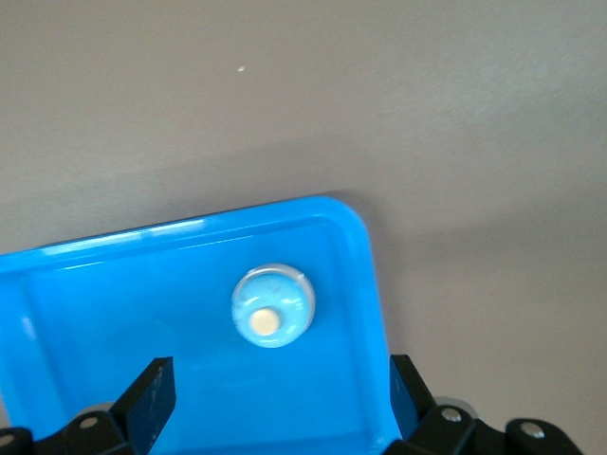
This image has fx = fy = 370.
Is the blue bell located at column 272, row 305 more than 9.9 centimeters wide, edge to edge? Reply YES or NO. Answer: NO.
